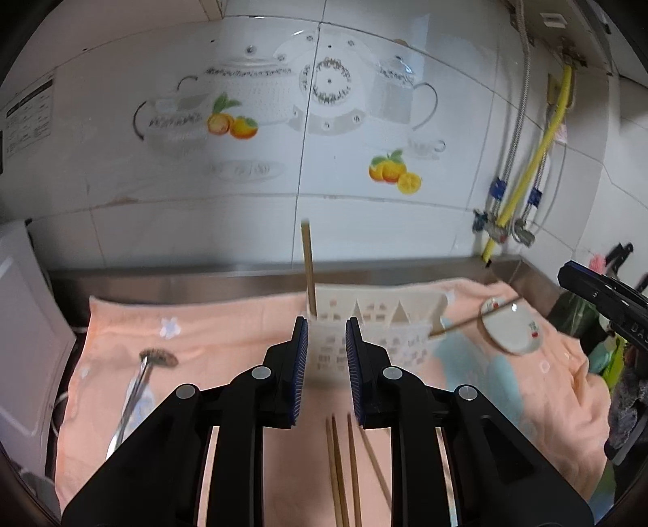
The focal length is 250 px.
Q: Determine the distance from pixel column 472, row 170 to pixel column 255, row 231. Report lengths in cm. Round it.
A: 40
Q: How far is pixel column 205, row 363 from where the picture was taken, in cm? Round it.
A: 32
Q: So how far away from us is pixel column 472, row 170 in this picture, in cm? Round it.
A: 39
Q: Depth comparison between pixel column 160, row 369 and pixel column 453, row 214: which is farther?
A: pixel column 453, row 214
Q: If you stretched a string from pixel column 453, row 214 straight to pixel column 247, row 77, how long would it be, in cm? Round it.
A: 42
Q: Please tell me whether pixel column 247, row 77 or pixel column 255, row 231 is farther from the camera.
A: pixel column 255, row 231
Q: Could you tell me how far apart pixel column 160, row 369 and pixel column 205, row 363 really are, in cm? Round it.
A: 7
Q: Is pixel column 248, row 241 less than 70 centimeters away from where the picture was taken?
A: yes
